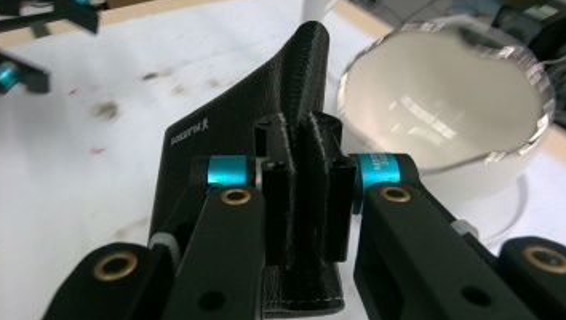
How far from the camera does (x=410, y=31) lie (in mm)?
263

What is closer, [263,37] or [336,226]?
[336,226]

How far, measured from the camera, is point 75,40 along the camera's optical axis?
41.7cm

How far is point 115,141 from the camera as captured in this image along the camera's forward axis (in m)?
0.307

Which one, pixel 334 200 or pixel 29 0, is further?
pixel 29 0

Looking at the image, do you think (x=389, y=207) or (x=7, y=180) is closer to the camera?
(x=389, y=207)

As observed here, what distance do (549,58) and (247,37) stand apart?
1437 mm

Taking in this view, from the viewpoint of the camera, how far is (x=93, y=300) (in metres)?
0.050

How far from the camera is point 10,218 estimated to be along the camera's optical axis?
0.806 ft

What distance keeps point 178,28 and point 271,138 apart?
0.410m

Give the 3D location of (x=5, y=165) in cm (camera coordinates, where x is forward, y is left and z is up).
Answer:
(27.8, 23.3, -0.5)

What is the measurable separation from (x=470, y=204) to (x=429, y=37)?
0.129 meters

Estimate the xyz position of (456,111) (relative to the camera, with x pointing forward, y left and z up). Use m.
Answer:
(0.253, -0.123, 0.035)

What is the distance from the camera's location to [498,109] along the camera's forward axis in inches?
9.22

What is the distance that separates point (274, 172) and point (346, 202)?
2.0 centimetres

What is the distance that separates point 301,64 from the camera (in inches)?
5.67

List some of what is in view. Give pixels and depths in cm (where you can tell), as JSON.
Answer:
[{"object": "black leather wallet", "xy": [248, 130]}, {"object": "white bowl", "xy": [440, 106], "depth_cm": 25.9}]

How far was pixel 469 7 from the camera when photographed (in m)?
2.101
